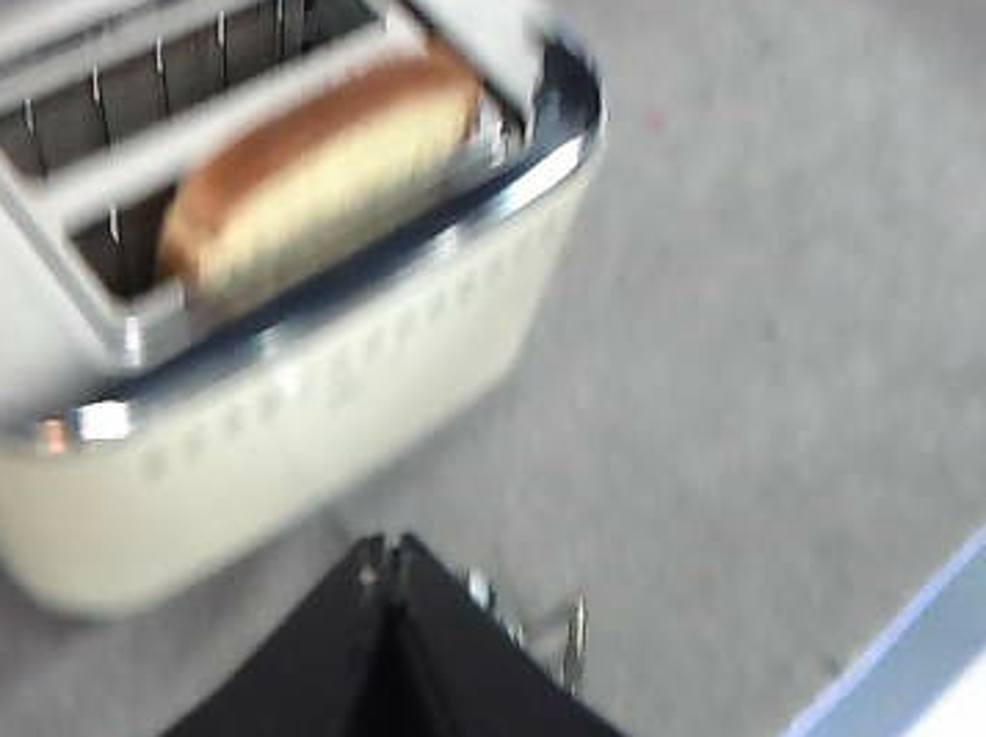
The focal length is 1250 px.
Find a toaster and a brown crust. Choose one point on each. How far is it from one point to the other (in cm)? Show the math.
Toaster: at (125, 429), depth ≈ 34.7 cm
Brown crust: at (230, 180), depth ≈ 34.6 cm
Gap across the image ≈ 7.5 cm
Depth gap = 34.7 - 34.6 = 0.1 cm
Straight-line distance = √(gap across the image² + depth gap²) = √(7.5² + 0.1²) = 7.5 cm
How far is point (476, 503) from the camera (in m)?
0.541
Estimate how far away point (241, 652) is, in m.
0.497
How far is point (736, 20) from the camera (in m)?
0.706
